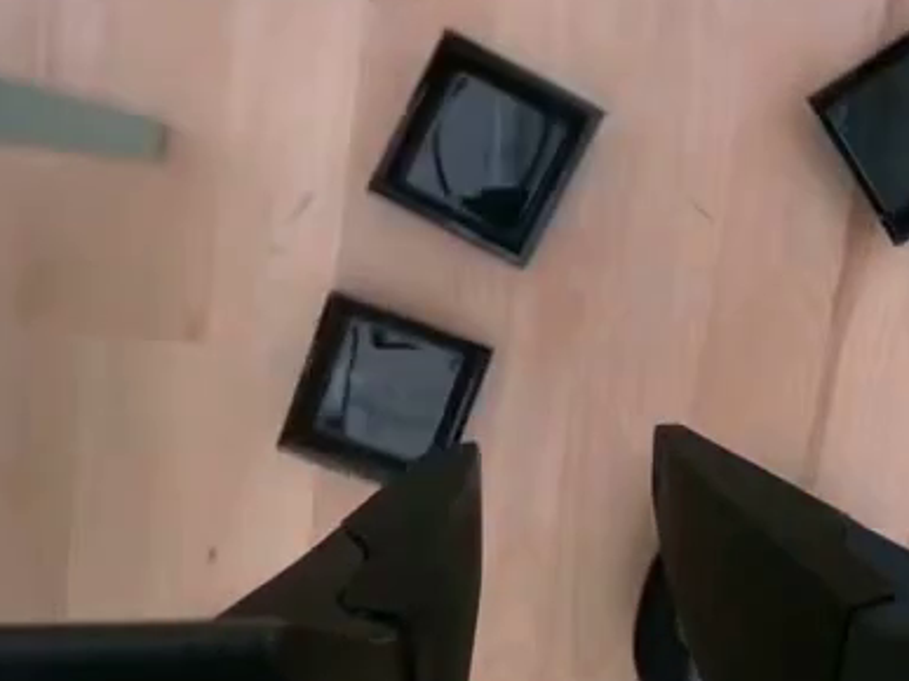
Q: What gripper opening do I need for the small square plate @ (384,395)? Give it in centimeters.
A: 6.1 cm.
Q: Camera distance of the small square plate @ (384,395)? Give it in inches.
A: 10.9 in.
